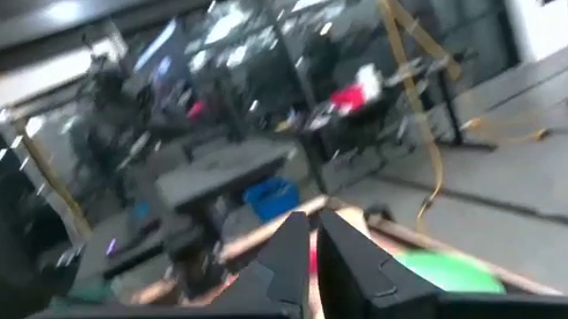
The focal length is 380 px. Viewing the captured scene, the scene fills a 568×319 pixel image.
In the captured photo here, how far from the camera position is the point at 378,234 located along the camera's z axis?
0.783m

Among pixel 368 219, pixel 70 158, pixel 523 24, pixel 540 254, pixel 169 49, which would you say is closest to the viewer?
pixel 368 219

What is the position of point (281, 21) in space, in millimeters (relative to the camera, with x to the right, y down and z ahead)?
(-32, -1380, 3758)

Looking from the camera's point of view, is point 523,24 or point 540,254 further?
point 523,24

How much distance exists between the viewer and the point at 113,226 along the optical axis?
1.459 m

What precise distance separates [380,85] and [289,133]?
0.803 m

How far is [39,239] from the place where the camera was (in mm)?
3278

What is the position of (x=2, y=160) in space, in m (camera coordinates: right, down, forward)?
(-2.385, 0.010, 3.085)

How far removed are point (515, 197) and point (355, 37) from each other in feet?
7.804

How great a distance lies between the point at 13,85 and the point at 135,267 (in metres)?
2.656

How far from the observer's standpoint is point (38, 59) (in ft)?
9.769

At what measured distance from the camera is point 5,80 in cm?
290.6

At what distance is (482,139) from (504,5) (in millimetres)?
2275

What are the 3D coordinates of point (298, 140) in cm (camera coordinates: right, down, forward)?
(11.3, -14.8, 302.3)

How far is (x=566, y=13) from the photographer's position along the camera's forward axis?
183.76 inches

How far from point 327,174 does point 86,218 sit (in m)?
2.412

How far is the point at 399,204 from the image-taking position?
9.428ft

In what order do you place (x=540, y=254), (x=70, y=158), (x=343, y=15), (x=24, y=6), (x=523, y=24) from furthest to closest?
(x=523, y=24) → (x=343, y=15) → (x=70, y=158) → (x=24, y=6) → (x=540, y=254)

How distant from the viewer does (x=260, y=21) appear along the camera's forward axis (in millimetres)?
3694

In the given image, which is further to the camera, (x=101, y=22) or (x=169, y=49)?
(x=101, y=22)

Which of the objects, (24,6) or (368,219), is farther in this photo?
(24,6)

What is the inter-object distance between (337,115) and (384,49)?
1.871m

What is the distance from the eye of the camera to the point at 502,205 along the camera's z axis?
91.62 inches
